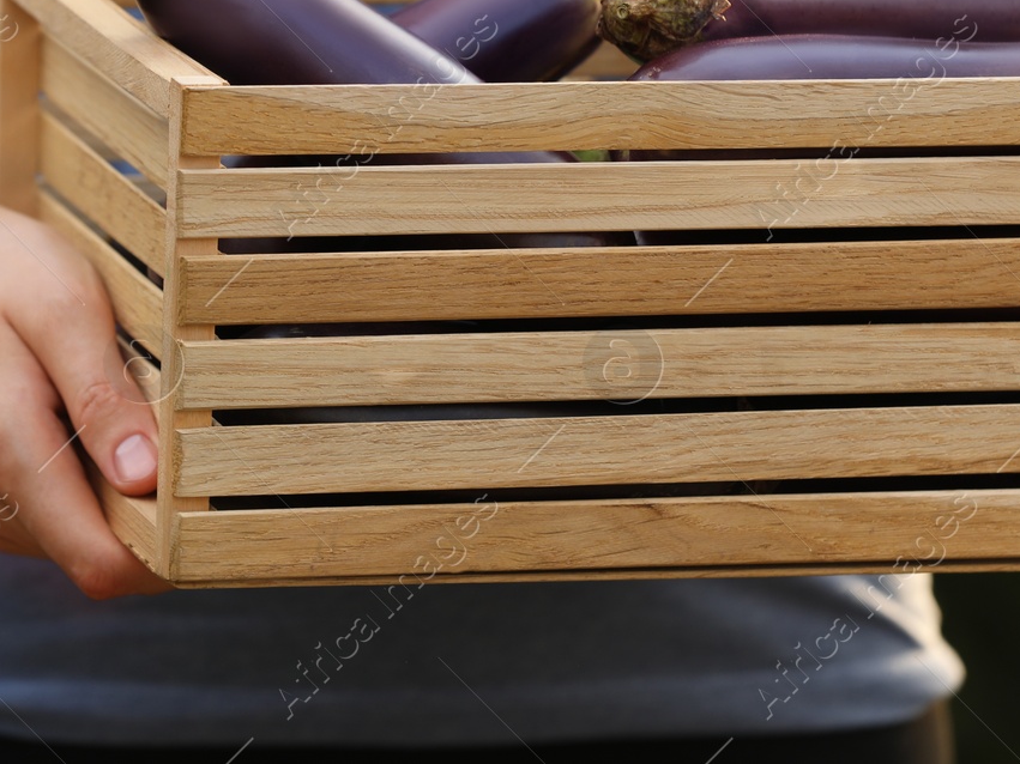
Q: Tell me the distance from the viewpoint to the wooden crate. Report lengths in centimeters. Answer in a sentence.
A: It's about 92.1 centimetres away.
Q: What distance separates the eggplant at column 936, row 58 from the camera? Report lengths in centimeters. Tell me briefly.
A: About 93.0 centimetres.
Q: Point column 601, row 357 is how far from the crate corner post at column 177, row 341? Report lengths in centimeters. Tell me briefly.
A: approx 12.7 centimetres
